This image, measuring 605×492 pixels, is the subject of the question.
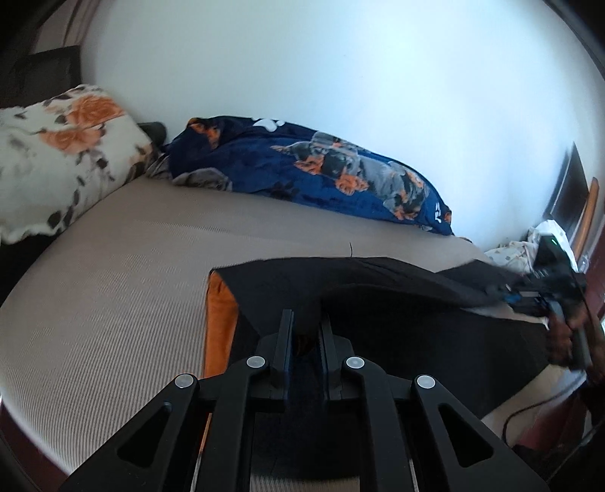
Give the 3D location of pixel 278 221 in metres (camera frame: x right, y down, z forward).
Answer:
(-0.044, -0.063, 0.418)

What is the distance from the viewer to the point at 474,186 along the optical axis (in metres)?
0.731

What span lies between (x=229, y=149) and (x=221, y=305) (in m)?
0.366

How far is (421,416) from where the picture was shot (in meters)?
0.051

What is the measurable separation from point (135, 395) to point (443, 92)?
0.963 m

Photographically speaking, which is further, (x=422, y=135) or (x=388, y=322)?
(x=422, y=135)

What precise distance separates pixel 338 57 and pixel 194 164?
1.570ft

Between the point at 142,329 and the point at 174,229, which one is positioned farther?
the point at 174,229

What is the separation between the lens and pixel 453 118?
0.572 metres

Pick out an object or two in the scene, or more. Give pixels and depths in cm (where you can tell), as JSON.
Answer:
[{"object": "beige bed", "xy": [114, 284], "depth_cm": 19.3}, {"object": "floral pillow", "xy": [64, 151]}, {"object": "blue dog-print blanket", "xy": [321, 170], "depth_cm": 49.5}]

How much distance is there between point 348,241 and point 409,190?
0.869 ft

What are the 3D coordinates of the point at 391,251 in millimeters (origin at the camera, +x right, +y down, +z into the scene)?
(181, -10, 454)

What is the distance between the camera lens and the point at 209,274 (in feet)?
0.832

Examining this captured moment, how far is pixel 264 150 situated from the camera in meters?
0.462

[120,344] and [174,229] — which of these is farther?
[174,229]

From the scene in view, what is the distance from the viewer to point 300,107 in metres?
0.539

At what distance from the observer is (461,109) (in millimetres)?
551

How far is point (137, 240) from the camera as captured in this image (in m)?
0.261
